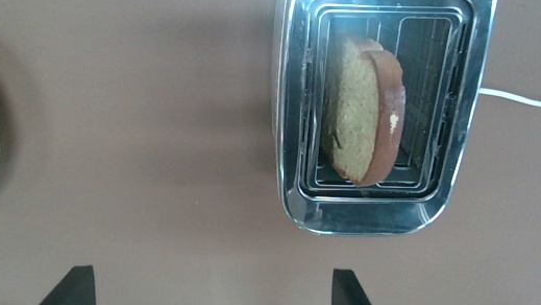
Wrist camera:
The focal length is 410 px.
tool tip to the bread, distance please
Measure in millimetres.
171mm

